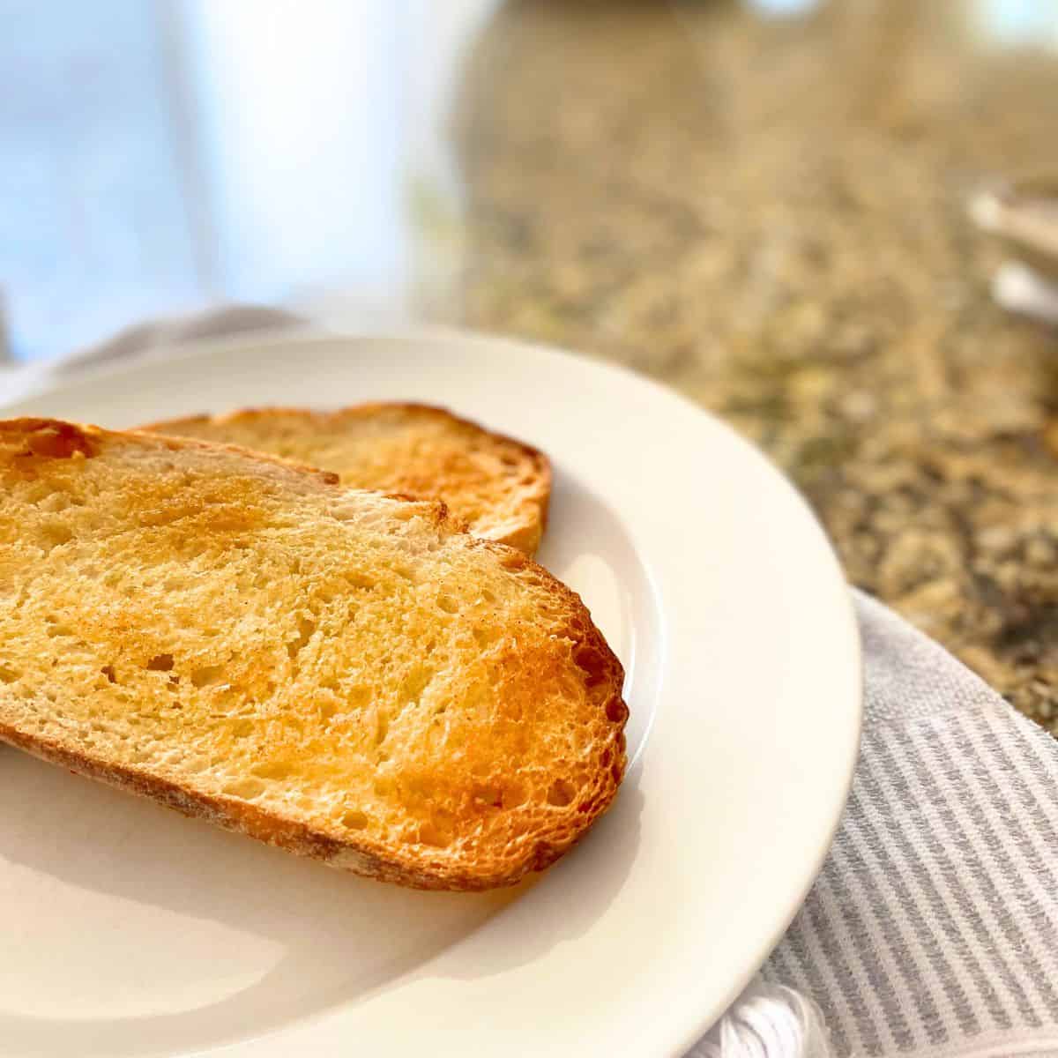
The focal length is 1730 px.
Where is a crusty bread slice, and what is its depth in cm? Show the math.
Location: (402, 458)
Opposite edges: (145, 427), (548, 493)
Apparent size = √((548 − 145)² + (493 − 427)²) = 408 px
Physical size ≈ 9.5 cm
Depth = focal length × physical size ÷ apparent size = 1730 × 9.5 ÷ 408 = 40.3 cm
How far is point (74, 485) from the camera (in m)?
0.362
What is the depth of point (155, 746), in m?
0.327
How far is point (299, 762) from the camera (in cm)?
32.3
